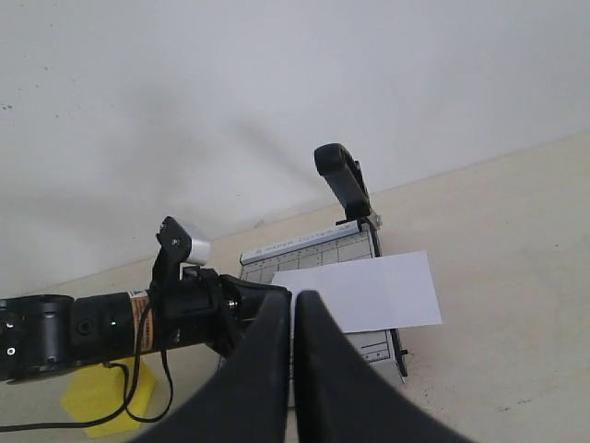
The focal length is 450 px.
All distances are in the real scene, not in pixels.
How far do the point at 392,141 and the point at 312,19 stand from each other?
205 mm

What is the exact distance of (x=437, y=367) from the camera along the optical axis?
0.41 metres

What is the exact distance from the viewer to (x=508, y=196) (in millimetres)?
585

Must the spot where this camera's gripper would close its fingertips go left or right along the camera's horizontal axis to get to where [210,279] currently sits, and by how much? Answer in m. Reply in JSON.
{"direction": "left", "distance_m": 0.070}

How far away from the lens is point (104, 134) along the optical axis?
69.3 centimetres

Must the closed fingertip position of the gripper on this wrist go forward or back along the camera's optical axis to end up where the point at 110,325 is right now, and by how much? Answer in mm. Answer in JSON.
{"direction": "forward", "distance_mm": 226}

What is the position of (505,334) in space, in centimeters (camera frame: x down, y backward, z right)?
(11.9, -41.3, 19.1)

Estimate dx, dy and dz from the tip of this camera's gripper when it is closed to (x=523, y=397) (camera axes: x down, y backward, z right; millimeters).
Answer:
(121, -239, 181)

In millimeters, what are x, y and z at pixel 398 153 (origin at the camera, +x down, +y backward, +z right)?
(-73, -679, 157)

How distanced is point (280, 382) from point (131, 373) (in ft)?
1.47

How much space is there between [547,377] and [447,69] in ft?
1.33

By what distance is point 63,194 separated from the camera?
2.460ft

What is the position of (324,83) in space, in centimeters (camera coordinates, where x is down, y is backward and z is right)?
(-16.5, -63.3, 4.4)

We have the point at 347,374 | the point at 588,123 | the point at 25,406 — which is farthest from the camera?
the point at 588,123

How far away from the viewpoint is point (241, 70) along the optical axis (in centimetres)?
63.1

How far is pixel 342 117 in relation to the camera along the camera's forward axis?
65.6 cm

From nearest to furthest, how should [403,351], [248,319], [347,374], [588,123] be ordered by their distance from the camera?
[347,374] → [248,319] → [403,351] → [588,123]

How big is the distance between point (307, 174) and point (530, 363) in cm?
40.9

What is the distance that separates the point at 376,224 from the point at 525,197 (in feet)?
0.61

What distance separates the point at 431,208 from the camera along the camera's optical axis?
0.62 metres

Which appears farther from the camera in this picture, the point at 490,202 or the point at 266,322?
the point at 490,202

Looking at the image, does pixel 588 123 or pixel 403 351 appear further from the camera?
pixel 588 123

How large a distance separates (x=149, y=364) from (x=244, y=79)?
392 millimetres

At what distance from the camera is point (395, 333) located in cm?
41.6

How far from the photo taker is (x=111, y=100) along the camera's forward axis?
0.67 metres

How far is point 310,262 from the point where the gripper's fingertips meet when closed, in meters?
0.43

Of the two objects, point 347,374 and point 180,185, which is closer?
point 347,374
